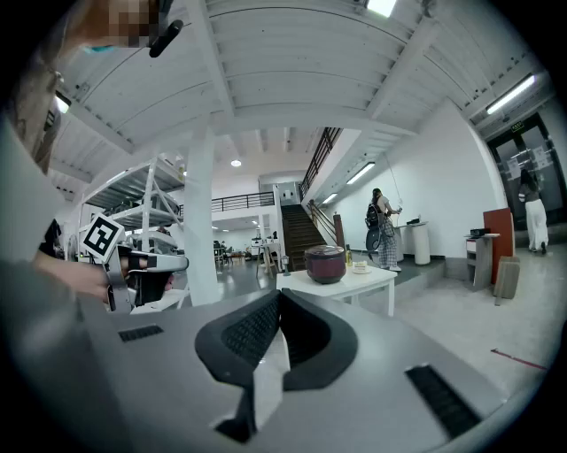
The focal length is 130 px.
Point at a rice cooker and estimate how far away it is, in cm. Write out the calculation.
Position in the image: (325, 263)
Endpoints: (306, 264), (345, 264)
Apparent size = 345 - 306 = 39 px
Real size ~ 25.4 cm
Distance from the camera = focal length * real size / apparent size = 130 * 25.4 / 39 = 84.7 cm
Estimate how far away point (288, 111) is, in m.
1.43
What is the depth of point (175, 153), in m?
4.85
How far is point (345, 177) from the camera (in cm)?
401.1
